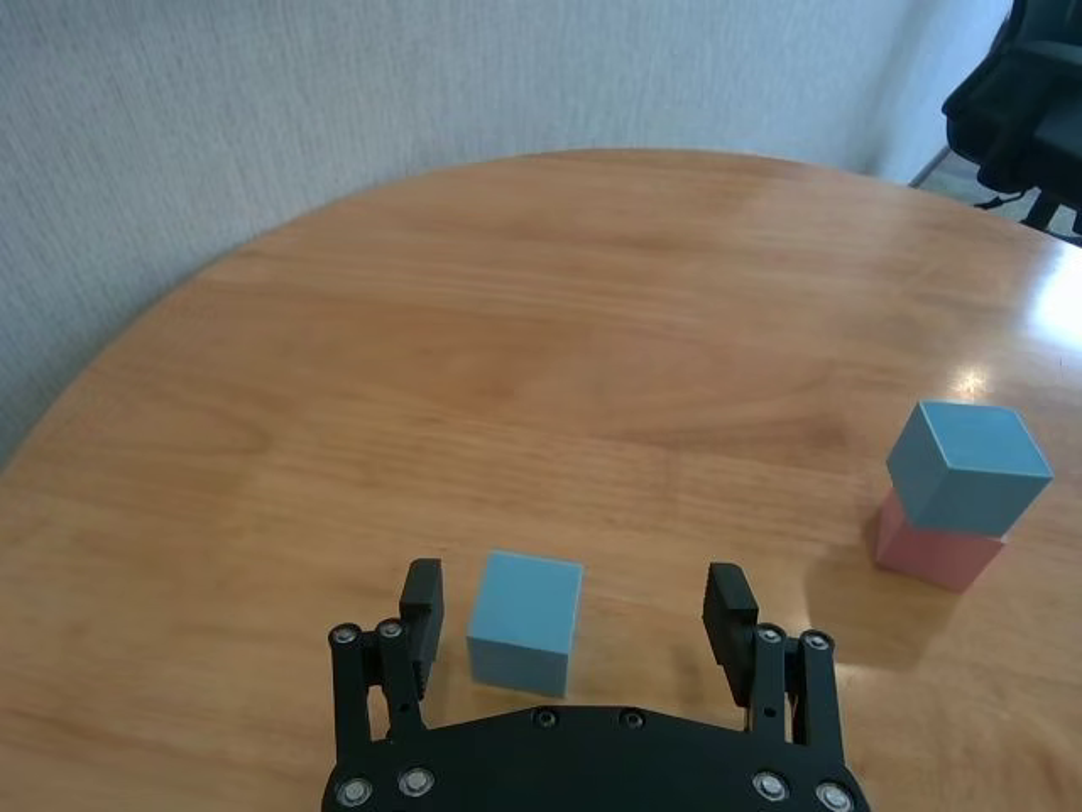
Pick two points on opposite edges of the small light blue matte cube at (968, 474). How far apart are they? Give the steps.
Real size ≈ 4.1 cm
Opposite edges: (962, 532), (977, 404)
Size in pixels = √((977 - 962)² + (532 - 404)²) = 129 px
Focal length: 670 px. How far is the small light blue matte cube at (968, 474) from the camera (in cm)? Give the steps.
Distance from the camera = focal length · real size / size in pixels = 670 · 4.1 / 129 = 21.3 cm
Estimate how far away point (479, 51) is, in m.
0.478
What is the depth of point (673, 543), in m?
0.247
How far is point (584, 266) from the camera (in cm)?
38.3
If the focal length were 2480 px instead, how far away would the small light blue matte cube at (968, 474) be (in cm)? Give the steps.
Distance from the camera = focal length · real size / size in pixels = 2480 · 4.1 / 129 = 78.8 cm
